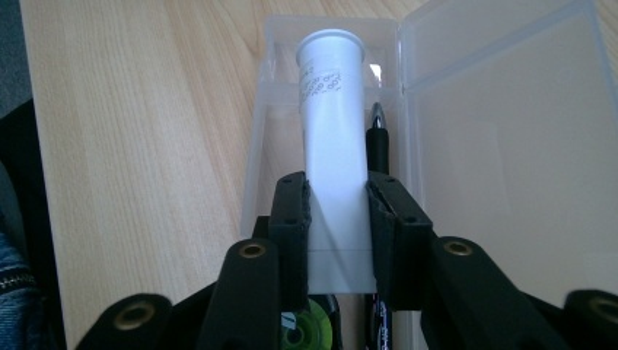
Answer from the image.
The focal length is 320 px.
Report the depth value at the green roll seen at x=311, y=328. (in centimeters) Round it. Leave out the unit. 13
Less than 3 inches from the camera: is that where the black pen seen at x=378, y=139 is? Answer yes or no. no
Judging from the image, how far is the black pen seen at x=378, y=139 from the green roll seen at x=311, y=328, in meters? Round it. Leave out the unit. 0.09
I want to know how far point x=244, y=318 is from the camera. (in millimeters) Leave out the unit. 50
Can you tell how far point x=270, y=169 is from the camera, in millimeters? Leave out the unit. 163
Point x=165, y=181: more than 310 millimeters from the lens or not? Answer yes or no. no
